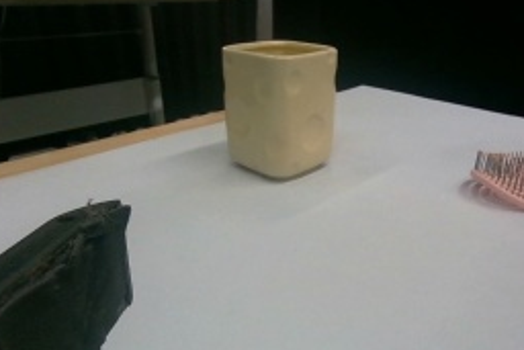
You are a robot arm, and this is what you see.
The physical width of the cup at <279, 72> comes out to 3.9 in.
